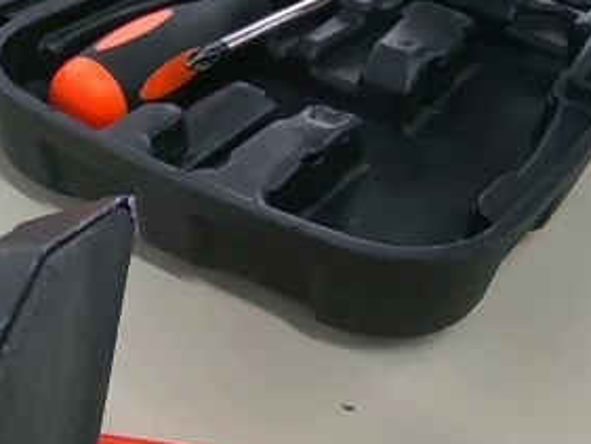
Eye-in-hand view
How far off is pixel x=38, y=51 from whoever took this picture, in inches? 8.9 in
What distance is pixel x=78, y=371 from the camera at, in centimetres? 8.5 cm
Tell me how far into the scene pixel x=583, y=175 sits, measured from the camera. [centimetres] 24.0 cm
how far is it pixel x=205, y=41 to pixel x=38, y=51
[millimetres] 45 mm
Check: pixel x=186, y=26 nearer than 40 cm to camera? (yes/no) yes
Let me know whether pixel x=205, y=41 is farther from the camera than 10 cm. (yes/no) yes
